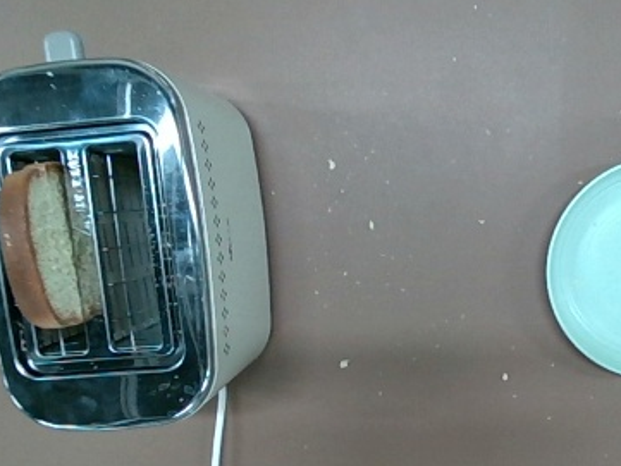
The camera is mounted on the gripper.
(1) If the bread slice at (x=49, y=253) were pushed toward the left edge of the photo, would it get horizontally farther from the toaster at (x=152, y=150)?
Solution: yes
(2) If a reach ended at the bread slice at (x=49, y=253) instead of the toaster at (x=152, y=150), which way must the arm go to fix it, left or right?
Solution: right
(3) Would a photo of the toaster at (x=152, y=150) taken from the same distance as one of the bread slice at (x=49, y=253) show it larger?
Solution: yes
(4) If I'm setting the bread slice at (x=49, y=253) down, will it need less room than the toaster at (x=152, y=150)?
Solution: yes
